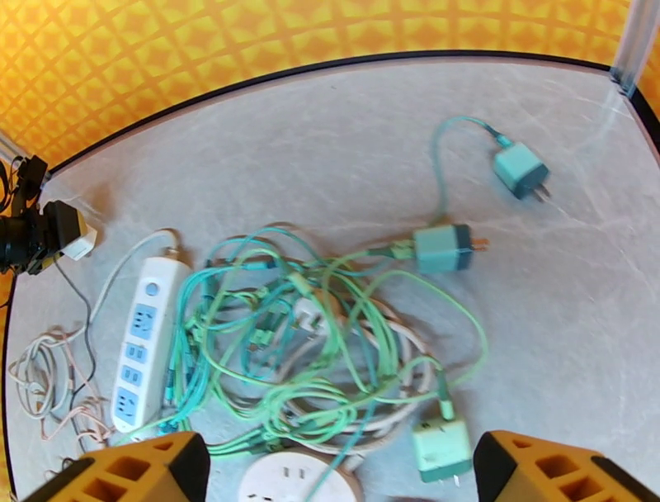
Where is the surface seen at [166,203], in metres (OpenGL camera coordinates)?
(-0.201, 0.075, -0.352)

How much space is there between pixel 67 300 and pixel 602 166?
2.194 feet

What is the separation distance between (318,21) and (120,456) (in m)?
0.48

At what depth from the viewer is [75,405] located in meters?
0.29

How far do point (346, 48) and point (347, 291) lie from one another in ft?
1.11

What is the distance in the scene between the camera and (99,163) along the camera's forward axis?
417mm

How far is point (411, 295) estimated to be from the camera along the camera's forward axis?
0.916 ft

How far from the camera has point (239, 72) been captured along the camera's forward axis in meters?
0.43

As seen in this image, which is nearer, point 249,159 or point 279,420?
point 279,420

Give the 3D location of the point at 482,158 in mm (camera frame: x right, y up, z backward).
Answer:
(136, 109, -308)

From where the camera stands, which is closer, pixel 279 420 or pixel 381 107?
pixel 279 420

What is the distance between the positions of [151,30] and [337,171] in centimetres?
35.7

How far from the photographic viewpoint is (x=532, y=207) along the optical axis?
0.29 metres

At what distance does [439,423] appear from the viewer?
9.43 inches

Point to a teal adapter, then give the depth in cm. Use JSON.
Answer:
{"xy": [443, 248], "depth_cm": 25.9}

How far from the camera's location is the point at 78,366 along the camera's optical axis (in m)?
0.31

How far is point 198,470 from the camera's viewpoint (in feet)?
0.26
